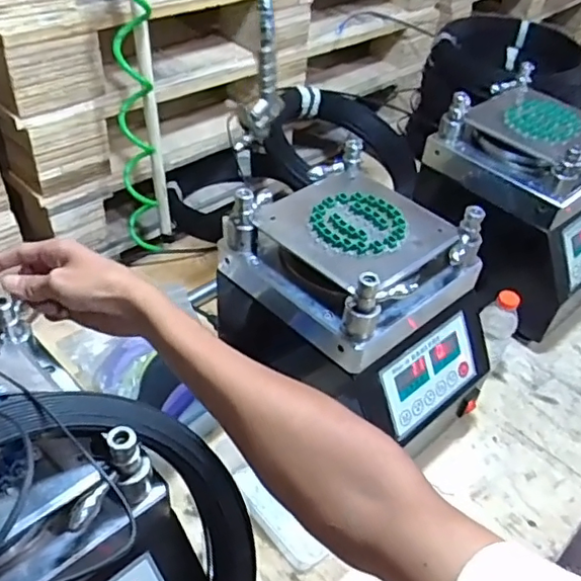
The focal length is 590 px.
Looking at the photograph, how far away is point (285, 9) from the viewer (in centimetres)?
109.2

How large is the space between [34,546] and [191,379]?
0.520 feet

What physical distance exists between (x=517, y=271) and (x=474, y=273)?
229mm

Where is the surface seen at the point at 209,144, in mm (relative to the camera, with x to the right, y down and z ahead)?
(-142, -252, 1061)

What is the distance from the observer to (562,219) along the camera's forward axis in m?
0.802

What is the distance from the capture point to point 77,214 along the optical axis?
3.200ft

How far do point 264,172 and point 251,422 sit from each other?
857 millimetres

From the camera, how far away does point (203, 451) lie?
44.3 centimetres

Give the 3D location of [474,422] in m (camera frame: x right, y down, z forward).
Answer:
(0.255, 0.184, 0.803)

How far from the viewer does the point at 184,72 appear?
1008 mm

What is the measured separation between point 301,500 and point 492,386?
0.555 m

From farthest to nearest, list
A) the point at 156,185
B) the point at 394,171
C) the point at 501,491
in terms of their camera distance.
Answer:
the point at 394,171, the point at 156,185, the point at 501,491

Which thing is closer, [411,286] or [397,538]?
[397,538]

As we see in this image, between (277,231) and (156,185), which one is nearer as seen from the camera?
(277,231)

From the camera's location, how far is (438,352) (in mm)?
675

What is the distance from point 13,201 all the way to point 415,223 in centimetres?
66.3

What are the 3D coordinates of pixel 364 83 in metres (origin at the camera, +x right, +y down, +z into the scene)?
(0.164, -0.448, 1.345)

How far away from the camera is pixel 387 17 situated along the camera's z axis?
4.303 feet

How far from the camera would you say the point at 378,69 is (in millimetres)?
1390

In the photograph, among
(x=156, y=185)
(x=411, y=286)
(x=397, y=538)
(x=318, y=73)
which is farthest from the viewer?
(x=318, y=73)

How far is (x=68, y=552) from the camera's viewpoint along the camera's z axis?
1.319 ft

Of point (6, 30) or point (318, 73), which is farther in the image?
point (318, 73)

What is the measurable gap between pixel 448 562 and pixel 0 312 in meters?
0.393
